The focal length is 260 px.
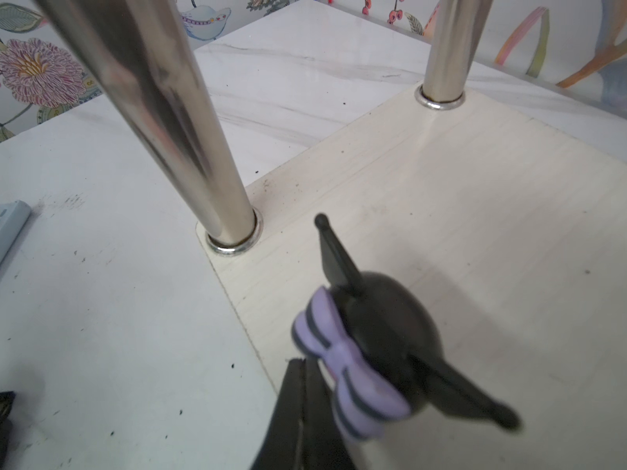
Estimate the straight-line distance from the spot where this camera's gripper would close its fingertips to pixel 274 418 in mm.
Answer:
28

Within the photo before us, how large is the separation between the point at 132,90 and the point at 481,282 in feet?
0.462

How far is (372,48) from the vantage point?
34.1 cm

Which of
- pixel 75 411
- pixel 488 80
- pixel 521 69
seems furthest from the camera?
pixel 521 69

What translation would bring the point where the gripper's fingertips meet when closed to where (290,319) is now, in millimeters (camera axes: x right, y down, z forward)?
(-4, -12, 18)

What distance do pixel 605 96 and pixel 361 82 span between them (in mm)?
249

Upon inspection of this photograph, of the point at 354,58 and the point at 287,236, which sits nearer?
the point at 287,236

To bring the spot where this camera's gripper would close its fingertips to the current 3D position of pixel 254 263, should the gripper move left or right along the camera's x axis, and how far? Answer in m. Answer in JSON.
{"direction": "left", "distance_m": 0.023}

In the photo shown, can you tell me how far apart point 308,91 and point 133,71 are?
0.274 metres

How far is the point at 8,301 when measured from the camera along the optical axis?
0.200 metres

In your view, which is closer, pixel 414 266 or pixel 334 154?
pixel 414 266

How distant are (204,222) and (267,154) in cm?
15.8

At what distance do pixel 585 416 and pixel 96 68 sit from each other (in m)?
0.174

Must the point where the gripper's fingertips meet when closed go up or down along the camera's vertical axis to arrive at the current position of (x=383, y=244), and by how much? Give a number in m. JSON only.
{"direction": "up", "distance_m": 0.042}

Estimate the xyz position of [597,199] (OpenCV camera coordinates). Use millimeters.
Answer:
(134, -16, 131)

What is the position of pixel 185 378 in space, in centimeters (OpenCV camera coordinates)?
(-8.1, 8.4, 16.6)

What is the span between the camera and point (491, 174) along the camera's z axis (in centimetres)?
14.3

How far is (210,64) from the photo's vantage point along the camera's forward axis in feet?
1.177

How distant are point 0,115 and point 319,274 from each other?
51.8 centimetres

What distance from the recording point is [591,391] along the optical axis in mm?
96

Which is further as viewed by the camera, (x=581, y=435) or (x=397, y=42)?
(x=397, y=42)

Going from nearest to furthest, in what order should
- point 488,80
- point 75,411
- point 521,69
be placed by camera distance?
point 75,411, point 488,80, point 521,69

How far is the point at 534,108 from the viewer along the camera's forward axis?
0.262 metres

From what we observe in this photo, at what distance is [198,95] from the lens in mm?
78

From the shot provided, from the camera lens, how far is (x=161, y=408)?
0.159 metres

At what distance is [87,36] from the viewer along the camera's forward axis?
5.6 cm

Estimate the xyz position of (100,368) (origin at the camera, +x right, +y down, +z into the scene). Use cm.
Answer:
(-14.2, 8.3, 17.1)
